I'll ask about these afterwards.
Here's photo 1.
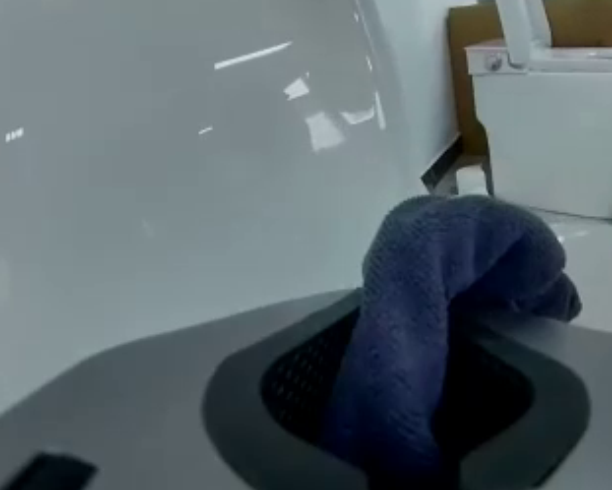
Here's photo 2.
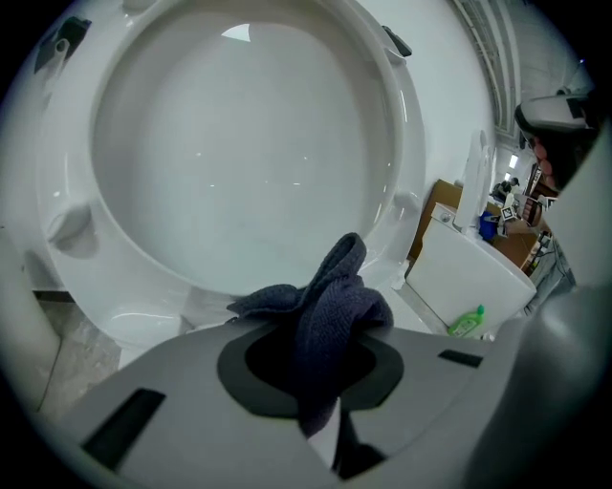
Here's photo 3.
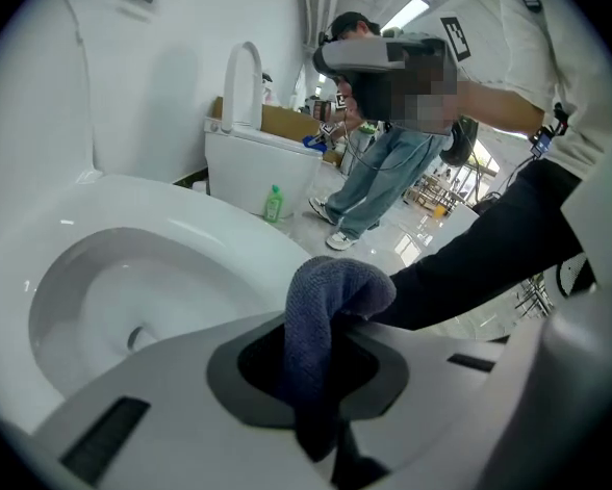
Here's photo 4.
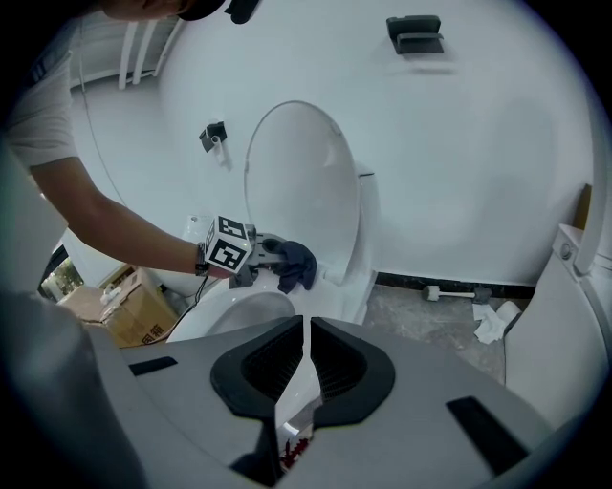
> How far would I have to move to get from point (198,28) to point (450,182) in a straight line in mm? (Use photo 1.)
It comes to 1040 mm.
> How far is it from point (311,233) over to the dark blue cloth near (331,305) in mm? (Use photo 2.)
Roughly 85 mm in a straight line.
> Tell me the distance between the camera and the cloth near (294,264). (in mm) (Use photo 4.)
Roughly 299 mm from the viewpoint.
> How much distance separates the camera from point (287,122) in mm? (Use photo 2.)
Estimated at 100 mm.
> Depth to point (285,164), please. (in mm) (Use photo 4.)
Approximately 322 mm.
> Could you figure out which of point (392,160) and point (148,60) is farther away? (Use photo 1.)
The more distant is point (392,160).
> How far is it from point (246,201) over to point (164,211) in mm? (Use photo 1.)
About 33 mm.
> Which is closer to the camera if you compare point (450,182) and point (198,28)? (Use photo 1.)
Point (198,28) is closer.
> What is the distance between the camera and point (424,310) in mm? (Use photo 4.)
The depth is 533 mm.
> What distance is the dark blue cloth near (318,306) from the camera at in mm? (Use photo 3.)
It's roughly 79 mm from the lens.
